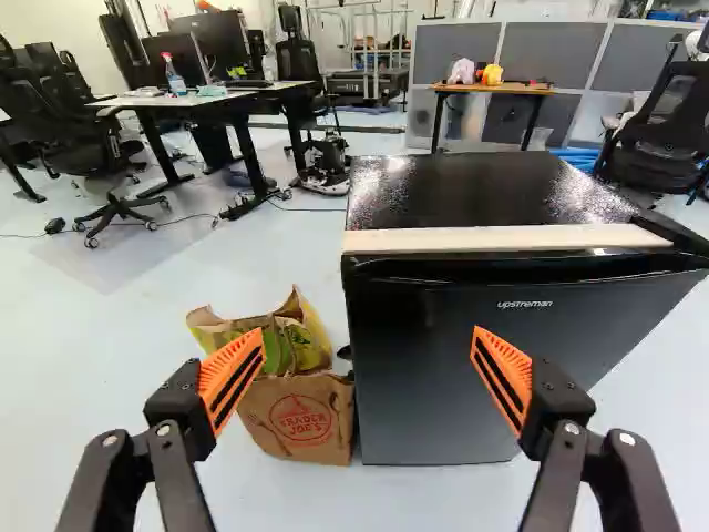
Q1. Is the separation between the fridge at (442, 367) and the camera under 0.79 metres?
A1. Yes.

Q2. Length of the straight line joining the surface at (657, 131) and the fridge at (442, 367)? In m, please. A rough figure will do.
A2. The surface at (657, 131) and the fridge at (442, 367) are 1.9 metres apart.

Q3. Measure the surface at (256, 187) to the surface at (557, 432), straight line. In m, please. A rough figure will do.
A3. The 3D distance between the surface at (256, 187) and the surface at (557, 432) comes to 2.3 metres.

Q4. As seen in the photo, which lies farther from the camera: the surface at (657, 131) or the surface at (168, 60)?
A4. Comparing the surface at (168, 60) and the surface at (657, 131), the more distant object is the surface at (168, 60).

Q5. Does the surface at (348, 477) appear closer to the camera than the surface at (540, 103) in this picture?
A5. Yes.

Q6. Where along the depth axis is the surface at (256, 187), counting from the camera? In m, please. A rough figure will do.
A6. The estimated depth of the surface at (256, 187) from the camera is 2.1 metres.

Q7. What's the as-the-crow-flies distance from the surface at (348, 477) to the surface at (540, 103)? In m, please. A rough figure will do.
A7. The vector from the surface at (348, 477) to the surface at (540, 103) has a length of 3.1 metres.

